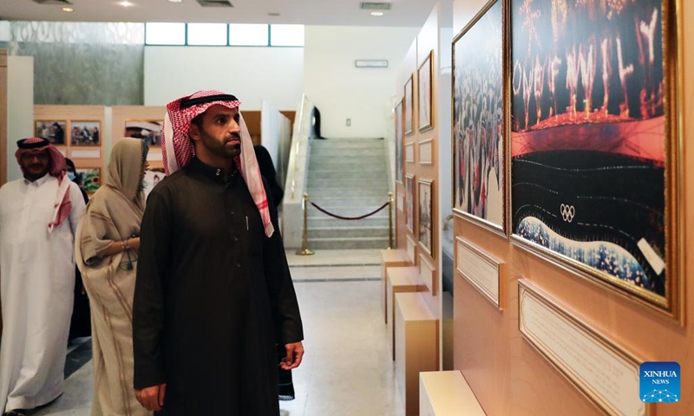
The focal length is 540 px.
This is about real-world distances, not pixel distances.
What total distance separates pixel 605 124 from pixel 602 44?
0.64 feet

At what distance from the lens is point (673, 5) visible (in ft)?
3.35

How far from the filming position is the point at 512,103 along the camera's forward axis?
2008 mm

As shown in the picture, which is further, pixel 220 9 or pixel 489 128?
pixel 220 9

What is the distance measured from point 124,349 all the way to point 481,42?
238cm

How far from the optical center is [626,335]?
1236mm

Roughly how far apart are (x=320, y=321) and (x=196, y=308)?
420 cm

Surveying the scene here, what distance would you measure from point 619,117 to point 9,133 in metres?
6.33

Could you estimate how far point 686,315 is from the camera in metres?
1.02

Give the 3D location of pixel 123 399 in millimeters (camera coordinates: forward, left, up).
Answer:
(2850, 1183, -1013)

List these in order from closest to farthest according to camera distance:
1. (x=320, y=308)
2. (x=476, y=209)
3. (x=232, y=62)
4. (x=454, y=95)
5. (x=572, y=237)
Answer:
(x=572, y=237) < (x=476, y=209) < (x=454, y=95) < (x=320, y=308) < (x=232, y=62)

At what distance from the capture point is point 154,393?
6.45 ft

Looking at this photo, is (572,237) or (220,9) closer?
(572,237)

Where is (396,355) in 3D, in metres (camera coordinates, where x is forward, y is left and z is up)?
(4.41, -0.41, -1.21)

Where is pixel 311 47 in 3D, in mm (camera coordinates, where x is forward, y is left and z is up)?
(18047, 1178, 5397)

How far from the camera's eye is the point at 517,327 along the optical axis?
2012 millimetres

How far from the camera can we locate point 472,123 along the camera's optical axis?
8.55 feet

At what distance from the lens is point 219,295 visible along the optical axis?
6.65 ft

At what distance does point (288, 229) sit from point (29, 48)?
20.4ft

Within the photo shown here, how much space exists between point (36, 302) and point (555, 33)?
3768 mm

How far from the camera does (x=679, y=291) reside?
1018 mm

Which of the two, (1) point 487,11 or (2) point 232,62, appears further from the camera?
(2) point 232,62

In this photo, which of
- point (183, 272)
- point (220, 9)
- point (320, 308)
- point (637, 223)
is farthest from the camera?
point (220, 9)
